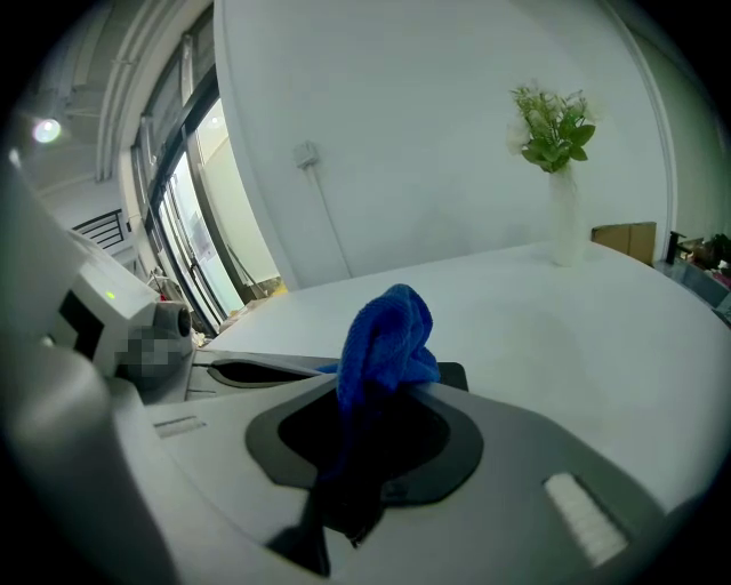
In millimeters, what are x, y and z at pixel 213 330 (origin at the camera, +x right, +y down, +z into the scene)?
(-2509, 678, 2194)

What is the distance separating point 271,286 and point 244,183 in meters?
0.924

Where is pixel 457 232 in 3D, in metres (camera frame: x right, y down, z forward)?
(0.309, -0.195, 0.541)

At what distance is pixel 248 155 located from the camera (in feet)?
1.927

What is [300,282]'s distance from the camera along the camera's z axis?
0.833 meters

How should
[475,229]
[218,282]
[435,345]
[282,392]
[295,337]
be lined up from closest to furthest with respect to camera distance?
[282,392] < [435,345] < [295,337] < [475,229] < [218,282]

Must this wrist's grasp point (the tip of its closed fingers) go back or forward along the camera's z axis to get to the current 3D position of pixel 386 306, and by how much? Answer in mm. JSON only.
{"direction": "back", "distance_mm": 25}

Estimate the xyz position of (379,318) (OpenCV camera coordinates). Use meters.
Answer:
(0.006, 0.014, 0.080)

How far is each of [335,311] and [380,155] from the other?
1.737 feet

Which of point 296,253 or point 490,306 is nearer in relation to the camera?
point 490,306

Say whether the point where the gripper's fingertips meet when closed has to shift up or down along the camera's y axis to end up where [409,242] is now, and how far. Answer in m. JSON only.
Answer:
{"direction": "up", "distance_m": 0.222}

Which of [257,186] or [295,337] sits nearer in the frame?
[295,337]

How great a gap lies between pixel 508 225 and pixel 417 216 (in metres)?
0.323

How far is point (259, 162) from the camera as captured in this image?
1.963 feet

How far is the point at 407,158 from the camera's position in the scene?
1.580 ft

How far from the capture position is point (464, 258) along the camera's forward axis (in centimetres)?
42.3

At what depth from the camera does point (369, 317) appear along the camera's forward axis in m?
0.080

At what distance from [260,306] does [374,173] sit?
69.6 centimetres

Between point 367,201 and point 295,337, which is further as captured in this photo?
point 367,201

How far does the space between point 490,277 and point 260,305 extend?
0.814 metres

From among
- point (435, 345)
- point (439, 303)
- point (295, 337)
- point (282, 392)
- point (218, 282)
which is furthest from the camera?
point (218, 282)

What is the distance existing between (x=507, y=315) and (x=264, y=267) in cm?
155.9

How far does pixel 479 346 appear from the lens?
172mm

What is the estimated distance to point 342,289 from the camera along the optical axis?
521mm

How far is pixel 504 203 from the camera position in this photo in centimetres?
44.8

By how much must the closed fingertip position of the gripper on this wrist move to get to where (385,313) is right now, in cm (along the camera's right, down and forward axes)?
(1.5, -4.1, -2.6)

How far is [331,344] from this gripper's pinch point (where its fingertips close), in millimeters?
184
